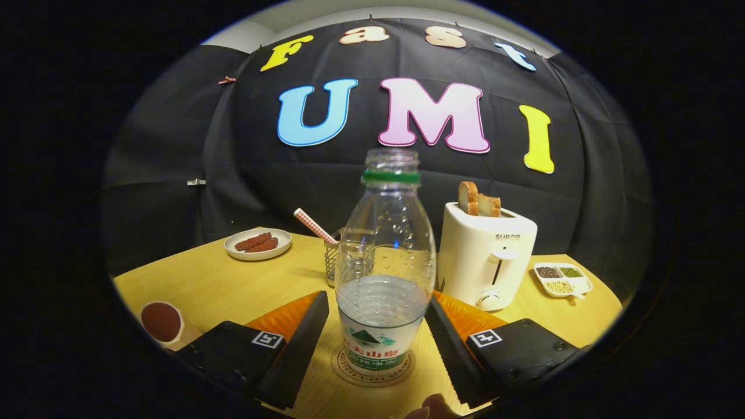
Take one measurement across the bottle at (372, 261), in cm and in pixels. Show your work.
Real size ≈ 5.5 cm
Edge pixels: (337, 261), (435, 261)
Size in pixels = 435 − 337 = 98 px
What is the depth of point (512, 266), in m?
0.201
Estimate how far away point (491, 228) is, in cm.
20.5
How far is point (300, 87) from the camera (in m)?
0.556
